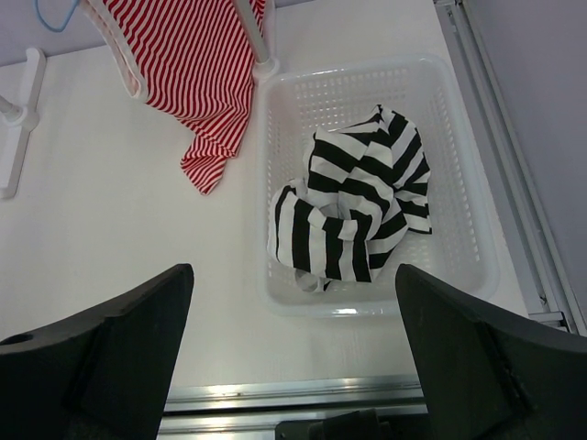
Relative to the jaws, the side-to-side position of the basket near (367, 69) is 10.3 centimeters right.
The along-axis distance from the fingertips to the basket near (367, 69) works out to 41.2 centimeters.
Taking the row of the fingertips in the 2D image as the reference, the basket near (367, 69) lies above it.
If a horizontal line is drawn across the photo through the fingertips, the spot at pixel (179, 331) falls below it.
